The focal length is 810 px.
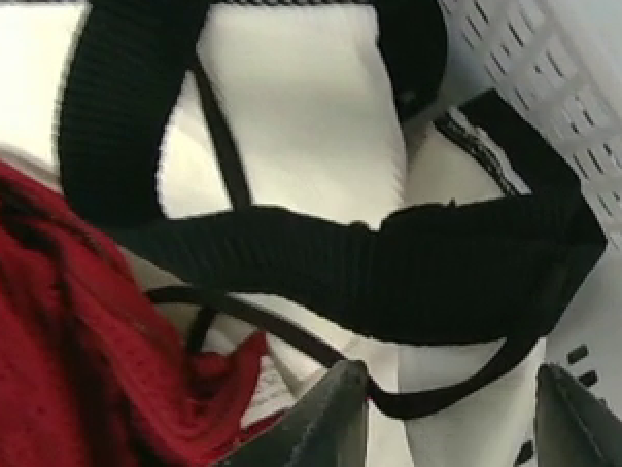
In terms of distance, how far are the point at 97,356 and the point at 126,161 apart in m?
0.073

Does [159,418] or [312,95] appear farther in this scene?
[159,418]

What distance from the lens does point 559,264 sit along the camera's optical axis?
15.0cm

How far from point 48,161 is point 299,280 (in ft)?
0.283

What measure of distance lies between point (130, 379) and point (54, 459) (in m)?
0.037

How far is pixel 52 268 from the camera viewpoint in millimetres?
211

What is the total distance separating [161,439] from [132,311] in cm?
3.6

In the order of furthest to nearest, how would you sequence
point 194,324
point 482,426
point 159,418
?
1. point 194,324
2. point 159,418
3. point 482,426

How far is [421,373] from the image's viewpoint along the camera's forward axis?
0.507 ft

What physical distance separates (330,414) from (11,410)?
0.138 meters

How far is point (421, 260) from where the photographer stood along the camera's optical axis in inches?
5.45

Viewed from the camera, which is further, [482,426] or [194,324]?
[194,324]

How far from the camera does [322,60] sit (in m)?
0.163

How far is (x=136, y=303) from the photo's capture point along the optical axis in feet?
0.680

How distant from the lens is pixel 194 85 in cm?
16.7

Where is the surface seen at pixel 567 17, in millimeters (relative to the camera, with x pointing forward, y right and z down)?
(124, 40, -34)

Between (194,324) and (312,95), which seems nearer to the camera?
(312,95)

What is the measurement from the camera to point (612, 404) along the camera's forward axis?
165 millimetres

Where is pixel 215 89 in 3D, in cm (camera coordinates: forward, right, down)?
(16.8, -1.8, -2.8)

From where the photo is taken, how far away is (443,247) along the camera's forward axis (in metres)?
0.139

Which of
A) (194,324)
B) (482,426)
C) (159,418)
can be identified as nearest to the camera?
(482,426)

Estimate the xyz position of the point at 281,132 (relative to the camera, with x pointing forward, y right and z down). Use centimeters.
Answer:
(17.2, -0.6, -2.1)

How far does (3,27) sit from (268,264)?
7.7cm
